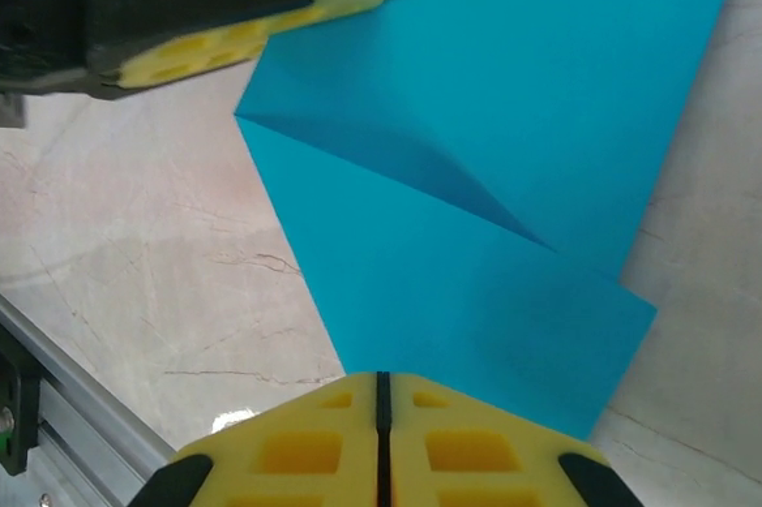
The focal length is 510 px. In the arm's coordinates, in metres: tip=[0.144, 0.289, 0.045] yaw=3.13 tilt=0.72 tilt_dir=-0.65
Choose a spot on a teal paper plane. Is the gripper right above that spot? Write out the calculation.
Teal paper plane: at (513, 87)
Going straight down, the gripper lands at: (457, 353)
Offset right in the image ≈ 0.011 m
Offset up in the image ≈ 0.059 m
Image right, in the arm's axes = (cos(yaw), sin(yaw)) = (cos(3.13), sin(3.13)) = (-1.000, 0.012)
Image up, in the arm's axes = (-sin(yaw), cos(yaw)) = (-0.012, -1.000)
Move = offset right × image right + offset up × image up = 0.011 × (-1.000, 0.012) + 0.059 × (-0.012, -1.000) = (-0.012, -0.059) m
Goal = tip + move = (0.144, 0.289) + (-0.012, -0.059) = (0.132, 0.230) m
Distance to move = √((-0.012)² + (-0.059)²) = 0.060 m
Lined up (within 0.02 m)? 0.060 ≥ 0.02, so no
